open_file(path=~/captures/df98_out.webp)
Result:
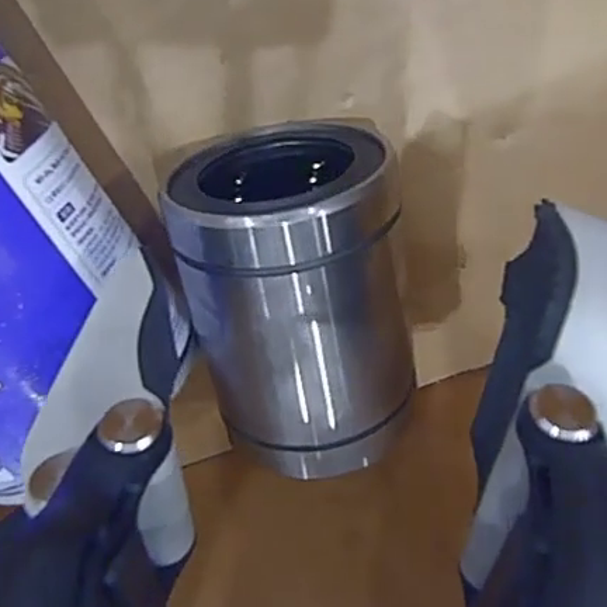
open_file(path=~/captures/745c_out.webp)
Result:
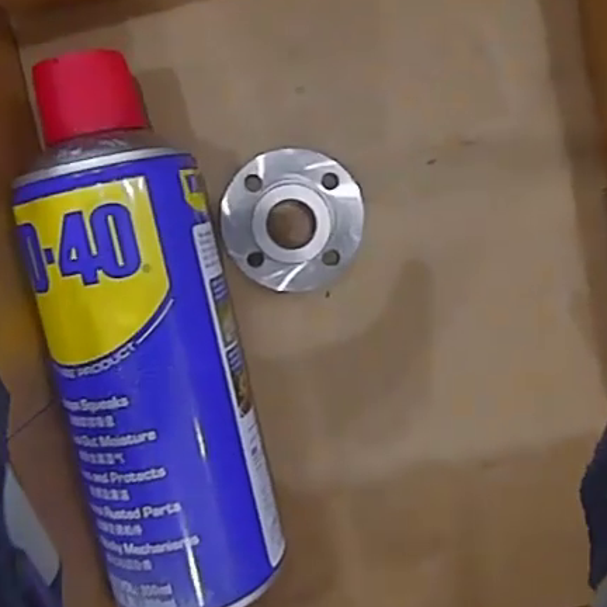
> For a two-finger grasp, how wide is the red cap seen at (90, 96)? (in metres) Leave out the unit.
0.033
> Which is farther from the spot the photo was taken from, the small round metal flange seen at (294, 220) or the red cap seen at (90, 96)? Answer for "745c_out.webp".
small round metal flange
